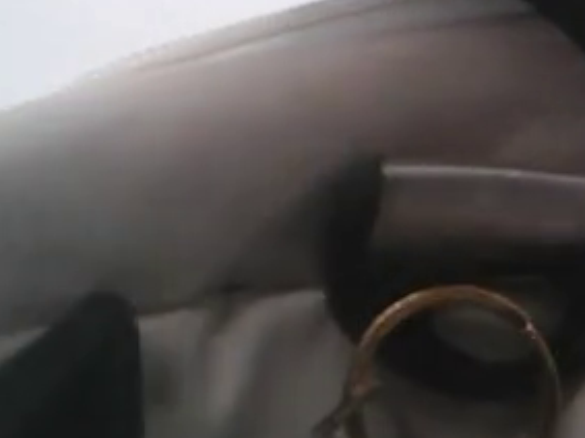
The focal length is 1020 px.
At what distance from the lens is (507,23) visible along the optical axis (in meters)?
0.129

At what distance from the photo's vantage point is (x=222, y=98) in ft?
0.398

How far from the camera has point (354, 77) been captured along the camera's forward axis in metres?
0.125

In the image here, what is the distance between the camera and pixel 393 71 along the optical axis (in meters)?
0.126

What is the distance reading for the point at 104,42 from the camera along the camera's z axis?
0.318m

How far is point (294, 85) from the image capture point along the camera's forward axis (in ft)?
0.404

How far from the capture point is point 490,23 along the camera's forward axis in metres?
0.128
